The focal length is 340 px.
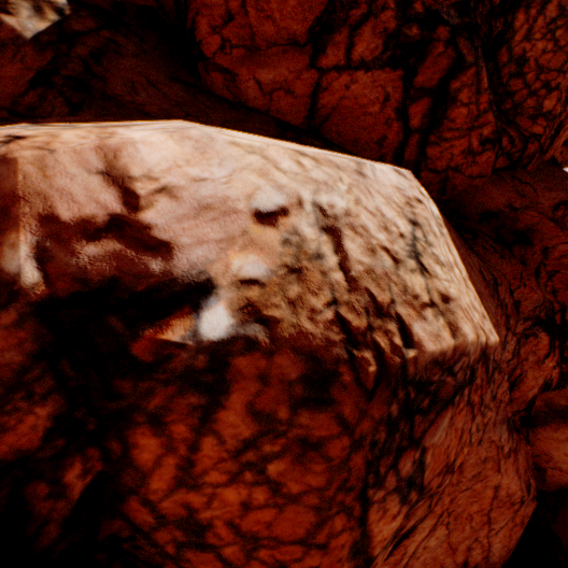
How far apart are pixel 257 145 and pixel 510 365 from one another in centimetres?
1093

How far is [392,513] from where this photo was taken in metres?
4.84

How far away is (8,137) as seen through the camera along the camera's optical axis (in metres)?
4.48

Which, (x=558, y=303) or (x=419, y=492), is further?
(x=558, y=303)

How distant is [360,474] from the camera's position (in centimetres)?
426

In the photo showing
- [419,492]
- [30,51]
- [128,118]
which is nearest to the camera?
[419,492]

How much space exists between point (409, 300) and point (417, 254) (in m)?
1.10

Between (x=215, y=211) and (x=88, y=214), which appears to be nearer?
(x=88, y=214)

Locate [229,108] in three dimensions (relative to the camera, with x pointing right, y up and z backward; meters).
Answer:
(-1.59, 5.13, -9.80)

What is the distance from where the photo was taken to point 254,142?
5.40 metres

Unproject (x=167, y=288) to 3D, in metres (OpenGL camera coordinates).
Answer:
(-1.22, -0.05, -3.56)

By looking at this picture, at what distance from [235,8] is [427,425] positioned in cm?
1203

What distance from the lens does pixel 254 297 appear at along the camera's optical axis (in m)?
3.84

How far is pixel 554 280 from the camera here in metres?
12.1

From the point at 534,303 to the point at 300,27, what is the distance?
38.3ft

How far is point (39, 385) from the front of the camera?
3.31m

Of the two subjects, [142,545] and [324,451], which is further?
[142,545]

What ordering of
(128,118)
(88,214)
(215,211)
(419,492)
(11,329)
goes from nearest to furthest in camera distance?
(11,329)
(88,214)
(215,211)
(419,492)
(128,118)

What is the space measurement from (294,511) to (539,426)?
664 inches

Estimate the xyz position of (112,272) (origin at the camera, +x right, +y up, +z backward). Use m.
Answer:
(-1.75, 0.12, -3.47)

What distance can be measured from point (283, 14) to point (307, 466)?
11.8m

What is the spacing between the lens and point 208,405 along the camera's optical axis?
3.68 m

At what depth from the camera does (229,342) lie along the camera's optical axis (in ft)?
11.4
